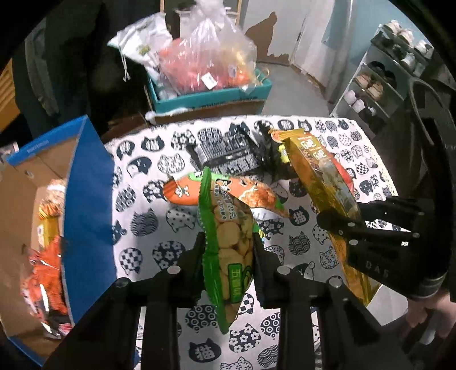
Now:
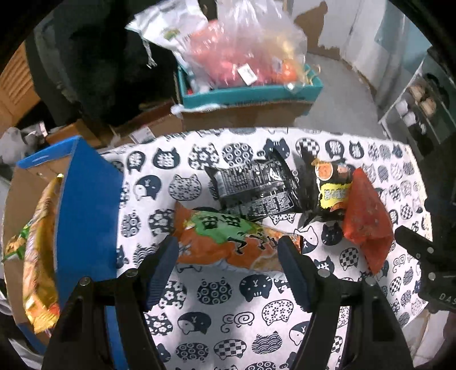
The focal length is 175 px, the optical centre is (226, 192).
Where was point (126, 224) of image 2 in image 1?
[122, 199]
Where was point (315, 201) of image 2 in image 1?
[276, 160]
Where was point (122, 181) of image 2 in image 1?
[113, 167]
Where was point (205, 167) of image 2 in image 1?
[186, 147]
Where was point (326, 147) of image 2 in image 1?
[278, 125]
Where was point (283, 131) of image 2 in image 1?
[242, 117]
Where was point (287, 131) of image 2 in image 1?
[246, 117]
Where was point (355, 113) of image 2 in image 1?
[307, 110]
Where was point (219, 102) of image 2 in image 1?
[187, 106]
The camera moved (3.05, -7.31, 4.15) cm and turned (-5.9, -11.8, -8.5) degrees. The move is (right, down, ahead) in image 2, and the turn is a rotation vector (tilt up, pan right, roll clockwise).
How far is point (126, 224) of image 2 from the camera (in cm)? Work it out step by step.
Same point in image 1: (122, 199)
Lens distortion: too large to triangulate
Estimated depth ≈ 20.0 cm
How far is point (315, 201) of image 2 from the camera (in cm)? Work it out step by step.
Same point in image 1: (276, 160)
Lens distortion: too large to triangulate
Estimated depth ≈ 18.9 cm
